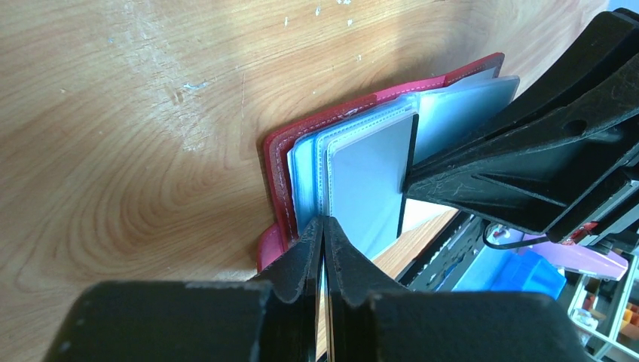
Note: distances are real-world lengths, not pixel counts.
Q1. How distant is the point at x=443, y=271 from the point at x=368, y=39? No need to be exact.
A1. 0.30m

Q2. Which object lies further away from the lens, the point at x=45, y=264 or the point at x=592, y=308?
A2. the point at x=592, y=308

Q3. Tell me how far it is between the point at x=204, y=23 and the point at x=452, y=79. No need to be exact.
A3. 0.12m

